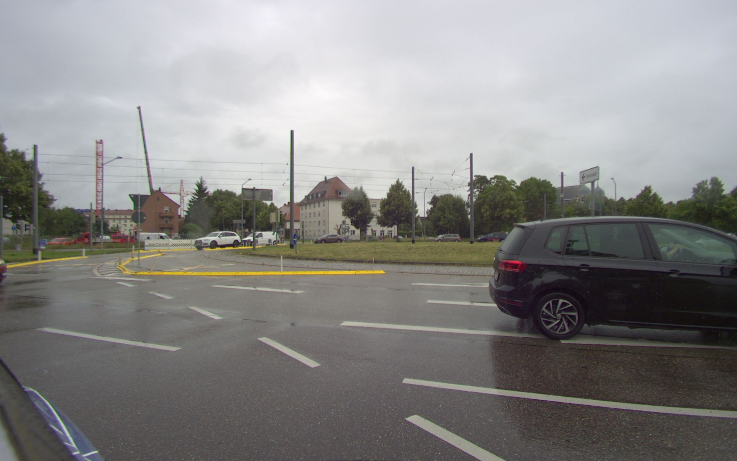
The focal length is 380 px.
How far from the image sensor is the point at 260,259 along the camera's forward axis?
17.3 m

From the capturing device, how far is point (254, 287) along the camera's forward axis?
9372 millimetres

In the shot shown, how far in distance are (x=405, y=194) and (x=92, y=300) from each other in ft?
226

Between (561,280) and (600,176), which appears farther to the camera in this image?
(600,176)

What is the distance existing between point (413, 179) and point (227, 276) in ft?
112

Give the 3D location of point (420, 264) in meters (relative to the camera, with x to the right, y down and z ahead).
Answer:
(2.10, 1.23, 13.84)

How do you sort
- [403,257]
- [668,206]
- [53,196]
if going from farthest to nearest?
1. [668,206]
2. [53,196]
3. [403,257]

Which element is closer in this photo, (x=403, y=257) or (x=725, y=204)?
(x=403, y=257)

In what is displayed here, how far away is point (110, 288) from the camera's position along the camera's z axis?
403 inches

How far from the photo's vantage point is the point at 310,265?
14.3m

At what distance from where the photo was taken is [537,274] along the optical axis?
4.85 meters

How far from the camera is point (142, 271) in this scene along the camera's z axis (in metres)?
14.4

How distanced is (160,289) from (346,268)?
19.4ft

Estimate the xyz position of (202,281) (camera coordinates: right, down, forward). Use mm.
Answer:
(-4627, 1446, 11041)

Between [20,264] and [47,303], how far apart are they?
48.0 feet

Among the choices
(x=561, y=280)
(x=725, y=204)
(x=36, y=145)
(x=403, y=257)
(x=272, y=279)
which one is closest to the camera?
(x=561, y=280)

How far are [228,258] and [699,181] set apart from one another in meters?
65.6

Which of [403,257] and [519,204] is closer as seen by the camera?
[403,257]

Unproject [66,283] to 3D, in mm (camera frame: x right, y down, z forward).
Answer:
(-8853, 1569, 11454)

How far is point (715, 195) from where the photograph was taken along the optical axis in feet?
172

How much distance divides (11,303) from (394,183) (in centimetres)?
7031

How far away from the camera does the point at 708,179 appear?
53861 mm

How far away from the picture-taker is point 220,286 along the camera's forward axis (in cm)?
994
